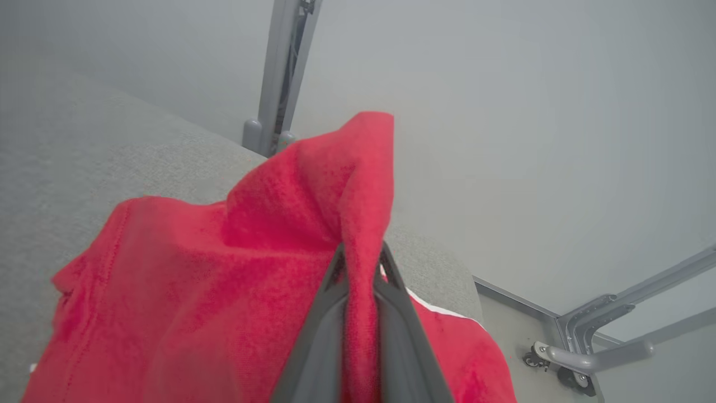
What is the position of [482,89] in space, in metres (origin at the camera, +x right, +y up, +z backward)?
(0.222, 0.196, -0.486)

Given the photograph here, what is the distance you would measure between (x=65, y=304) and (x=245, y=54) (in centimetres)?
50.0

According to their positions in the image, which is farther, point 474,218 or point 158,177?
point 474,218

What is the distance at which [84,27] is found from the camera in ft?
1.675

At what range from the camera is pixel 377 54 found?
483 millimetres

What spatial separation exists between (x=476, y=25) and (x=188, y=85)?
0.550m

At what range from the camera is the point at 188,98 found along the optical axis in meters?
0.577

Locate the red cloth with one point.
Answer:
[224,280]

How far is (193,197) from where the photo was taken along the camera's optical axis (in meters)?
0.256

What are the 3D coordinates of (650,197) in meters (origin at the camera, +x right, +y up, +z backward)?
(0.598, 0.007, -0.539)

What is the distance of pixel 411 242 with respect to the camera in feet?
1.166

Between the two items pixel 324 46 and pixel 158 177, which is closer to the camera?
pixel 158 177

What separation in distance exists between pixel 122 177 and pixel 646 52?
2.325 feet

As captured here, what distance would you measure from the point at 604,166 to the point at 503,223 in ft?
0.721

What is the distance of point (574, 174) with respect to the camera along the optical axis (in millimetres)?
544

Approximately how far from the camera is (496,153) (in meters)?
0.550

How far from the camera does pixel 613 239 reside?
2.025ft

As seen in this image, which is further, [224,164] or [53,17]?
[53,17]
